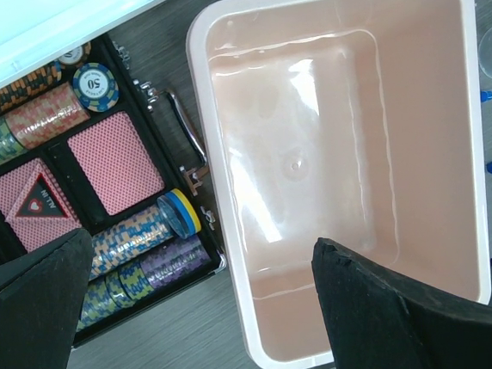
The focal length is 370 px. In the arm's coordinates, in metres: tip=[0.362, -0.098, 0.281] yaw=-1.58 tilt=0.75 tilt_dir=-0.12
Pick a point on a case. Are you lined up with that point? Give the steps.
Case: at (94, 160)
Spot straight below the gripper: (182, 184)
Gap right in the picture ≈ -0.089 m
Gap up in the picture ≈ 0.024 m
Picture right, in the arm's axes = (cos(yaw), sin(yaw)) = (cos(-1.58), sin(-1.58)) = (-0.009, -1.000)
Picture up, in the arm's axes = (-sin(yaw), cos(yaw)) = (1.000, -0.009)
Move = gap right · picture right + gap up · picture up = -0.089 · (-0.009, -1.000) + 0.024 · (1.000, -0.009) = (0.025, 0.089) m
Goal = tip + move = (0.362, -0.098) + (0.025, 0.089) = (0.387, -0.009) m
Distance to move = √(0.025² + 0.089²) = 0.092 m
Lined up (within 0.02 m)? 0.092 ≥ 0.02, so no
